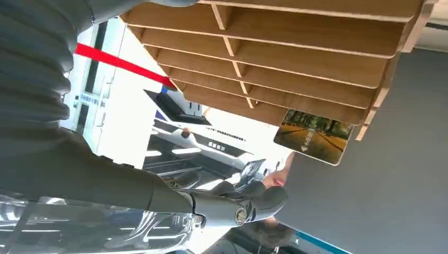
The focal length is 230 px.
<question>Along its longest axis, how long is the card at x=315, y=135?</question>
<answer>About 5.4 centimetres</answer>
<question>The card at x=315, y=135 width?</question>
<answer>About 3.6 centimetres</answer>
<question>What's the z-distance of the card at x=315, y=135 from the camera?</question>
<answer>About 19.2 centimetres</answer>
